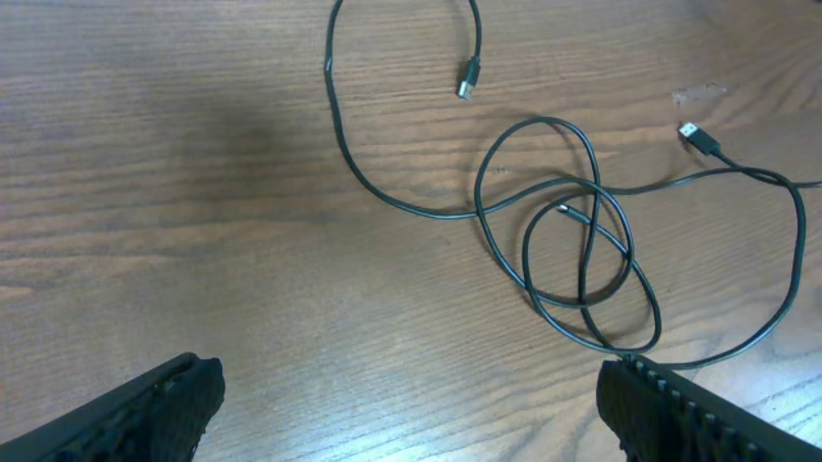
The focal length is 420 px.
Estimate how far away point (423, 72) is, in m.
0.35
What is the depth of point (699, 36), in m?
0.47
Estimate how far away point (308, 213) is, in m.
0.29
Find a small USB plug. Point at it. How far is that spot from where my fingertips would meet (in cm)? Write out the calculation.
Where the fingertips would meet: at (409, 379), depth ≈ 9.5 cm
Small USB plug: at (695, 135), depth ≈ 41.3 cm
Ahead = object depth - fingertip depth = 41.3 - 9.5 = 31.8 cm
Right of the fingertips ≈ 28.2 cm
Down from the fingertips ≈ -13.0 cm
Distance = sqrt(ahead^2 + right^2 + down^2) = sqrt(31.8^2 + 28.2^2 + (-13.0)^2) = 44.4 cm
